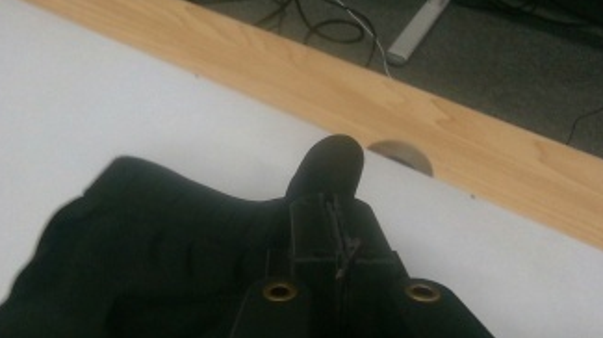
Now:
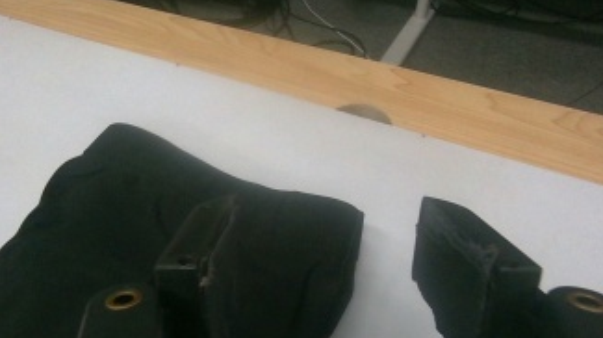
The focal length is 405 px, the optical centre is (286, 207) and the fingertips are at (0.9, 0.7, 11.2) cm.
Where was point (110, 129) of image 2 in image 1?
[116, 163]
